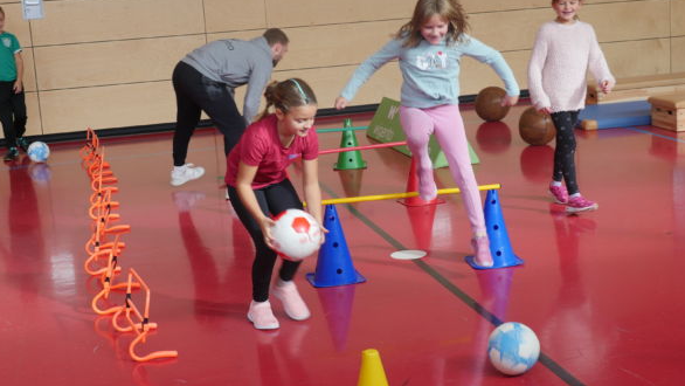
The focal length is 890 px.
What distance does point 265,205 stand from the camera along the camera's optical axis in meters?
4.08

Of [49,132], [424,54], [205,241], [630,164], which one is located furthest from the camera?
[49,132]

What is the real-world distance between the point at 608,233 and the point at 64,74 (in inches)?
315

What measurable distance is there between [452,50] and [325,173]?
10.5ft

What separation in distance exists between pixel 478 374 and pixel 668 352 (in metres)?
0.76

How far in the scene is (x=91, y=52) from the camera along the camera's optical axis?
11.2 metres

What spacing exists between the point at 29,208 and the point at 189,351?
153 inches

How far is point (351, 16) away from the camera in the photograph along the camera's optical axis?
11.8 m

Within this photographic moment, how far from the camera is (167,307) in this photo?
14.8 feet

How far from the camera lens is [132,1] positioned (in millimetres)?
11228

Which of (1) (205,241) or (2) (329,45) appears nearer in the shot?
(1) (205,241)

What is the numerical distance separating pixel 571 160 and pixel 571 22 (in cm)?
91

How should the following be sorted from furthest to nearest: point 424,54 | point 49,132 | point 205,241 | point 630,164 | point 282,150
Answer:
point 49,132, point 630,164, point 205,241, point 424,54, point 282,150

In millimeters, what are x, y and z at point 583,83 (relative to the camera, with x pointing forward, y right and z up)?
(5813, 1589, 719)

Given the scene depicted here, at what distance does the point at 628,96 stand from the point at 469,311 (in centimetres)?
718

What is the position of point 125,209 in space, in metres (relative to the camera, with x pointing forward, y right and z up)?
(6.86, -1.67, -0.13)

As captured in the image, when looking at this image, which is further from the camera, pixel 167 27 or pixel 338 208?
pixel 167 27

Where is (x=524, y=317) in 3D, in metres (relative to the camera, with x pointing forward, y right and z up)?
(3.98, 0.82, -0.56)

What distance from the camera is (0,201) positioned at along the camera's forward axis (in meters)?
7.57

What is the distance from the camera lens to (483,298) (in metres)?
4.27

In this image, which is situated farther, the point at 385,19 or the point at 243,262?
the point at 385,19

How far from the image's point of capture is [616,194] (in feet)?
20.6

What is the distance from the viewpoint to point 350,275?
467cm
